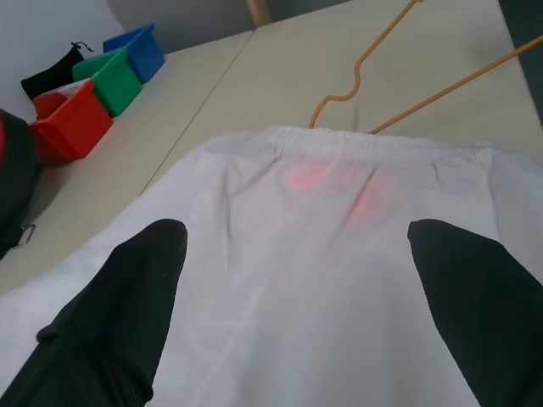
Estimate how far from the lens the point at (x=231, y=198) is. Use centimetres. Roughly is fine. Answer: Approximately 29 centimetres
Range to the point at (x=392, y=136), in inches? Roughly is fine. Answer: Approximately 12 inches
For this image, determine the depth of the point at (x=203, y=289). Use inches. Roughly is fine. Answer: Approximately 10 inches
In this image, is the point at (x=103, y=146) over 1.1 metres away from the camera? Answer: No
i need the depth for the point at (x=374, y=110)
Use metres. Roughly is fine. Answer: Approximately 0.34 metres
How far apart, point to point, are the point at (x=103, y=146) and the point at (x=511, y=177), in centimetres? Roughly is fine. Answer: Approximately 54 centimetres
